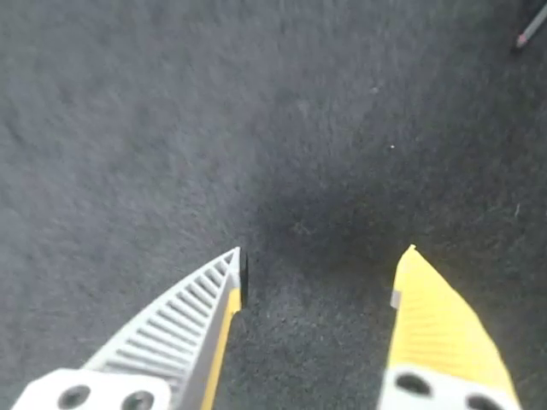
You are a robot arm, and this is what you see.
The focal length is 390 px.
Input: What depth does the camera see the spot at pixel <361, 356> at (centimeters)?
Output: Looks like 14.3cm.
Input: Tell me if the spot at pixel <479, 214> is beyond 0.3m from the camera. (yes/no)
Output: no
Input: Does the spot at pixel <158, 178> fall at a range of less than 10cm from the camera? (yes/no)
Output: no
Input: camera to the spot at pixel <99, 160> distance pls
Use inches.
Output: Maybe 4.9in.
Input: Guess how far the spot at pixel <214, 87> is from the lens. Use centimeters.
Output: Roughly 11.7cm.
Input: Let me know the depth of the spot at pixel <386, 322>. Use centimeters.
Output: Depth: 13.8cm.
